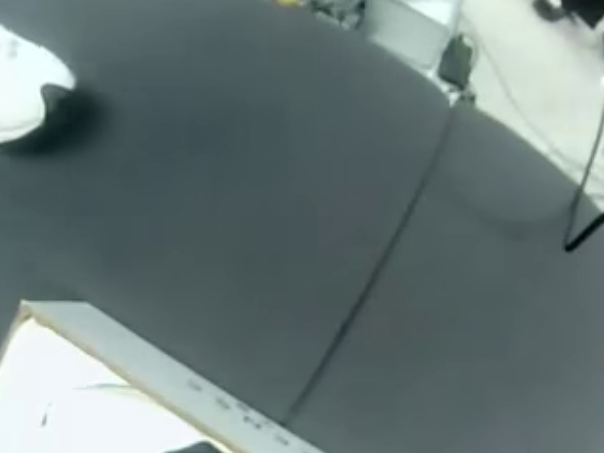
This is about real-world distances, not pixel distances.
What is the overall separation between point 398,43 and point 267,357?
1.052m

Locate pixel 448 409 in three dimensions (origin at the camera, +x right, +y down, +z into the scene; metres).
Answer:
(0.141, 0.153, 0.327)

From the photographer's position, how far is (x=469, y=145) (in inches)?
14.99

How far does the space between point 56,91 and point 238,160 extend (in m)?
0.170

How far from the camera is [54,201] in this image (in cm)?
34.8

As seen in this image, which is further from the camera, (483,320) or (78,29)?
(78,29)

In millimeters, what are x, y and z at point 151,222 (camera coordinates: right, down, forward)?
(-133, -6, 347)

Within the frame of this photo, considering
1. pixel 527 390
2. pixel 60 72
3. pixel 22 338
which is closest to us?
pixel 22 338

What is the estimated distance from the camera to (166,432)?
0.719 ft

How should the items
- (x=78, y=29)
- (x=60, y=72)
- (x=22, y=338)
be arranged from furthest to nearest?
1. (x=78, y=29)
2. (x=60, y=72)
3. (x=22, y=338)

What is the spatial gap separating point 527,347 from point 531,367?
0.020 meters

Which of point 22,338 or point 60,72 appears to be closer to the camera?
point 22,338

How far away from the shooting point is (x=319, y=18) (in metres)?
0.403

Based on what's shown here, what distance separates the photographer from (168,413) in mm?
224

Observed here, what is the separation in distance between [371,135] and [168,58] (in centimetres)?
21.4

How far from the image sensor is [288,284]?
34.2cm

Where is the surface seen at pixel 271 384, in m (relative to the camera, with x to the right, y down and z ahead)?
(-0.023, 0.132, 0.324)

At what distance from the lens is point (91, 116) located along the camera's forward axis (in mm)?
368

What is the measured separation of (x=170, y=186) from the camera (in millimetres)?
355

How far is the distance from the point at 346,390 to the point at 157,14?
0.432 metres

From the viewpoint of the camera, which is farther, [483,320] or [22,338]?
[483,320]

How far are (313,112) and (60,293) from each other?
0.294 metres

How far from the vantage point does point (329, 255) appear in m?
0.349
